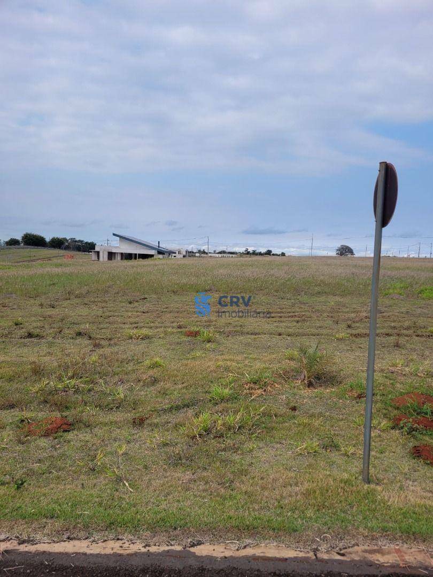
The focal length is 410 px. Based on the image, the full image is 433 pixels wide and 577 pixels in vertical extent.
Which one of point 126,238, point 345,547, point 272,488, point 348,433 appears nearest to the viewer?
point 345,547

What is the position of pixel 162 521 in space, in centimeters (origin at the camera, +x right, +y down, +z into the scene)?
(-40, 174, 306)

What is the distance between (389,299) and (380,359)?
984 centimetres

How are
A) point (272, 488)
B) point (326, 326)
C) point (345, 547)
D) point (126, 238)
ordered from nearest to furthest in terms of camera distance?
point (345, 547)
point (272, 488)
point (326, 326)
point (126, 238)

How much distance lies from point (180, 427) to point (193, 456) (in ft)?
2.16

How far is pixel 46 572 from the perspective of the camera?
2578 mm

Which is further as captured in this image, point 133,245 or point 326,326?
point 133,245

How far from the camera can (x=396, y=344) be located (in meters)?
8.72

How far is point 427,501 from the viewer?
330 centimetres

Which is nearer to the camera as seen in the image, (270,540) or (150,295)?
(270,540)

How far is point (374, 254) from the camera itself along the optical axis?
10.6ft

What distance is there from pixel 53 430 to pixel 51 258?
57518 mm

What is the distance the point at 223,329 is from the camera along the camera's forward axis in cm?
1012

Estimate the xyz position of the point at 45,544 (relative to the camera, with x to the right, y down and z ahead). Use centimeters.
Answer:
(-119, 178, 284)

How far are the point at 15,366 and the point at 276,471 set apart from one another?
4.93 metres

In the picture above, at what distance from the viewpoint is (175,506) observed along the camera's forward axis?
10.6 ft

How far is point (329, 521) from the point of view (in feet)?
10.0

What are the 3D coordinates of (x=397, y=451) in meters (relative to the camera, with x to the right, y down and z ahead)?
(1.87, 1.68, 4.21)

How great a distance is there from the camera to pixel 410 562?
8.66 ft

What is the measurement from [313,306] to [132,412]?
1047 cm

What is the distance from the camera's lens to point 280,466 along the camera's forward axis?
3.88 m

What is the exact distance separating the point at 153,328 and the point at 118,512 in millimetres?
7078
